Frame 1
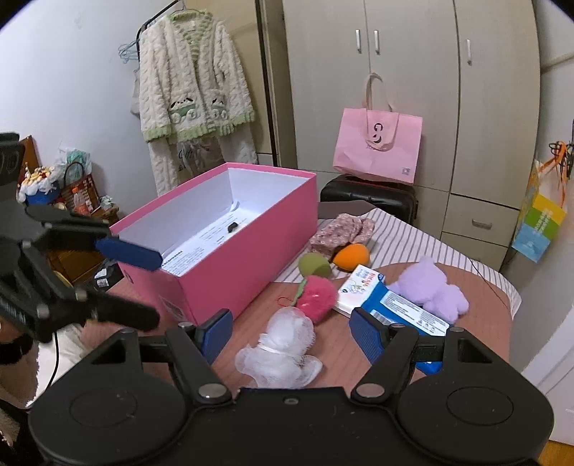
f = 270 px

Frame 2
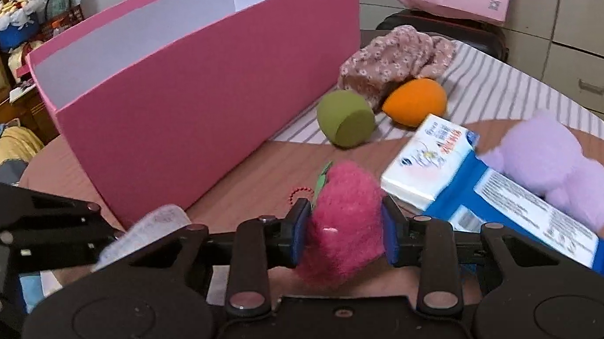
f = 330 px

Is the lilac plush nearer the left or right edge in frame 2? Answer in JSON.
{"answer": "right"}
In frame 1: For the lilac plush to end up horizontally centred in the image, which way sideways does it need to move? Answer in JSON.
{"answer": "left"}
